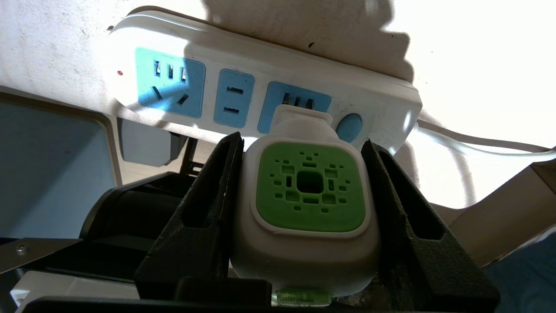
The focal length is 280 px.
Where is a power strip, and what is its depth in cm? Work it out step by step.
Pixel: (201, 77)
Endpoints: (107, 54), (404, 139)
Size in the image = sqrt((404 - 107)^2 + (139 - 54)^2) = 309 px
Real size: about 16.8 cm
Depth = focal length * real size / size in the image = 280 * 16.8 / 309 = 15.2 cm
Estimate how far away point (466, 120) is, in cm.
18.8
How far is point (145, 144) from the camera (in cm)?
85.6
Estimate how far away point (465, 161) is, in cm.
21.1
